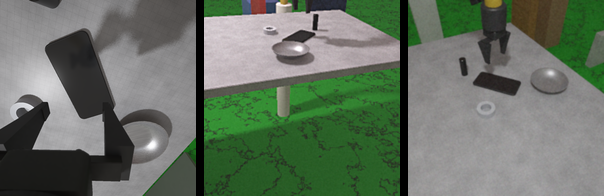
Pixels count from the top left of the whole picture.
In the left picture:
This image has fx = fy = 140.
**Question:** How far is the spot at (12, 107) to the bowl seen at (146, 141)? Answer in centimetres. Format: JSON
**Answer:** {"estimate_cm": 29.6}

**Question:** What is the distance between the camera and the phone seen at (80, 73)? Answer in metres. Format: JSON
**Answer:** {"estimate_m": 0.238}

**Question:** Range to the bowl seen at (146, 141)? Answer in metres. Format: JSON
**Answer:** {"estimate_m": 0.320}

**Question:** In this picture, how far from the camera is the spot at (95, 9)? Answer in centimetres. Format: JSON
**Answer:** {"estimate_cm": 20.0}

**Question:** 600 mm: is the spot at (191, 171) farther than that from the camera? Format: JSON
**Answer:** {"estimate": true}

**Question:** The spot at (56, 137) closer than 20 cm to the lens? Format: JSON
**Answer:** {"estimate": false}

